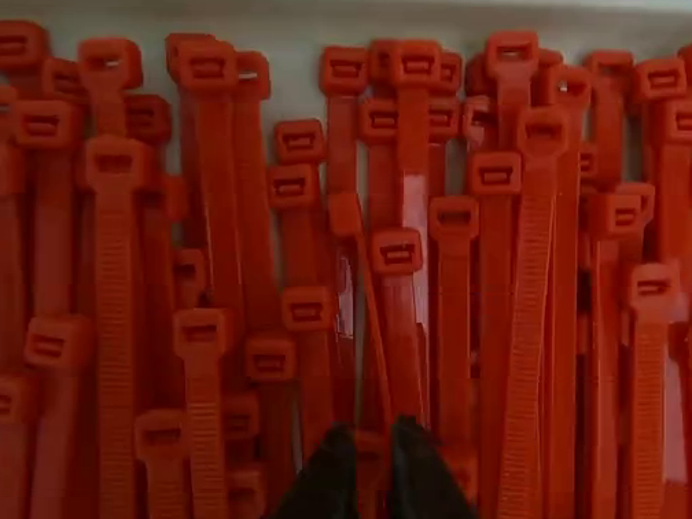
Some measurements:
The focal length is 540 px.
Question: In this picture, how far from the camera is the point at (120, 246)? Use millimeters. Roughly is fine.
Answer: 92

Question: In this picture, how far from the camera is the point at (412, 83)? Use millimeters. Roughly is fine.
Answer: 98

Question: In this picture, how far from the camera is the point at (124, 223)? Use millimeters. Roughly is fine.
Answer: 91

